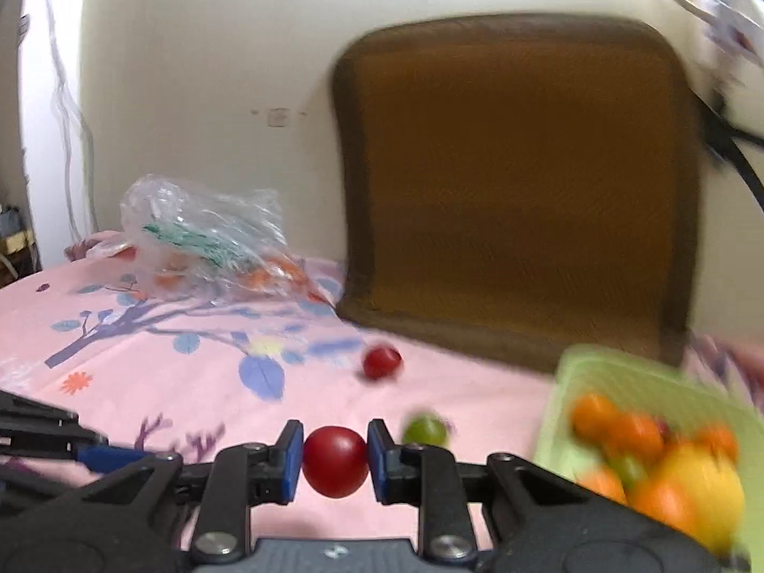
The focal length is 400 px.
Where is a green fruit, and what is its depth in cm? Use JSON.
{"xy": [427, 430], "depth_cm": 21.8}
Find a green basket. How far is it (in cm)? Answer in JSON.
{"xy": [631, 381], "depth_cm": 22.0}
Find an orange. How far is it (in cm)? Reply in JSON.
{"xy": [593, 415], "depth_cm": 21.4}
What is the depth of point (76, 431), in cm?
17.5
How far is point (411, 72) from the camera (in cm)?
33.8
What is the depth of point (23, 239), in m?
0.67
